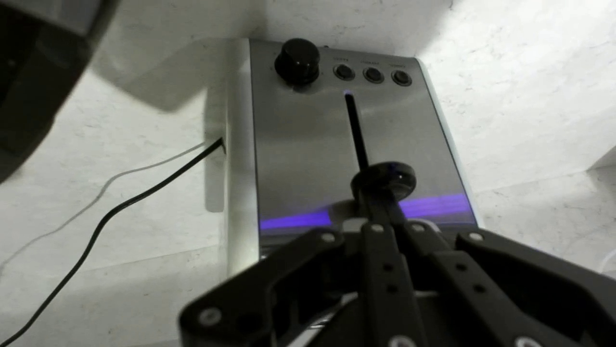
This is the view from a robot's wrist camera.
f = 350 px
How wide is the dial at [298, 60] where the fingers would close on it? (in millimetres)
About 28 millimetres.
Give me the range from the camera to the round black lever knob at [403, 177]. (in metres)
About 0.161 metres.
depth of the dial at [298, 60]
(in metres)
About 0.217 metres.
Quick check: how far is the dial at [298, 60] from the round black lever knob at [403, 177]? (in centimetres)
About 10.4 centimetres.
